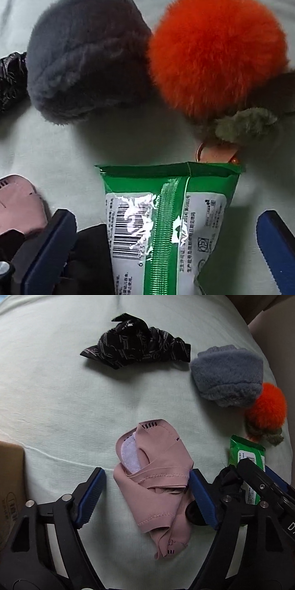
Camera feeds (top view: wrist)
**Need depth of the green wipes pack at x=164, y=258 from the camera. Answer in inches. Roughly is fine.**
~4 in

**Can you tell how far the spot at pixel x=180, y=3 is from the camera? Answer in inches. Roughly is fine.**
~4 in

**Which is closer to where the photo was taken from, the spot at pixel x=185, y=277 or the spot at pixel x=73, y=12?**
the spot at pixel x=185, y=277

**Measured from the camera, is the spot at pixel x=212, y=206 farther than the spot at pixel x=103, y=141? Yes or no?**
no

**How far from the camera would you say the spot at pixel x=228, y=277 is? Answer in inches. Roughly is fine.**
~5 in

**What depth does the camera see the spot at pixel x=255, y=105 at? Answer in inches. Roughly is fine.**
~4 in

**Give an estimate of the distance between the spot at pixel x=73, y=12 and the green wipes pack at x=164, y=258. Answer in inches. Roughly is fine.**
~5 in

**I want to know how far the spot at pixel x=228, y=277 is from the spot at pixel x=180, y=3. Answer in inches. Roughly is fine.**
~6 in

